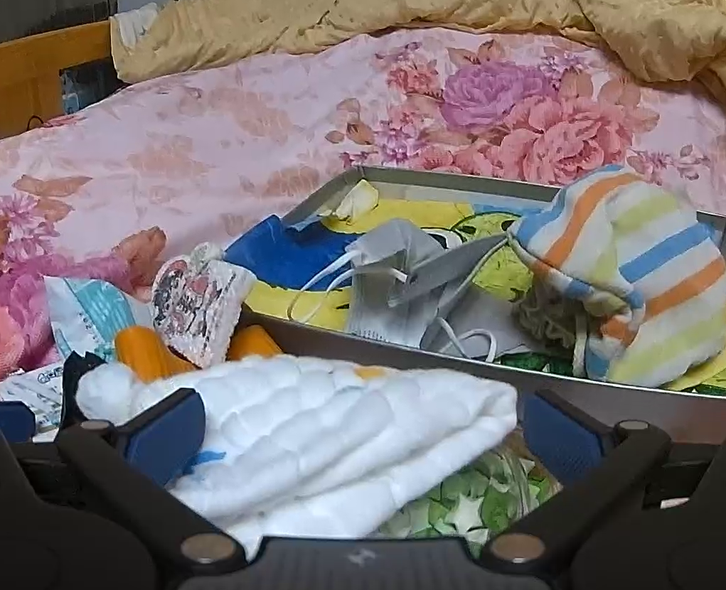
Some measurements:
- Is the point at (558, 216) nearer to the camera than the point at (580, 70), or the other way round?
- The point at (558, 216).
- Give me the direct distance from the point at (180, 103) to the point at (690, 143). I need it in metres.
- 0.539 m.
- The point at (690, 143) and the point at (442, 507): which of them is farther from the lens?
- The point at (690, 143).
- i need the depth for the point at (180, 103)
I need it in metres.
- 0.496 m.
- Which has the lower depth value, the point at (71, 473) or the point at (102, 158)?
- The point at (71, 473).
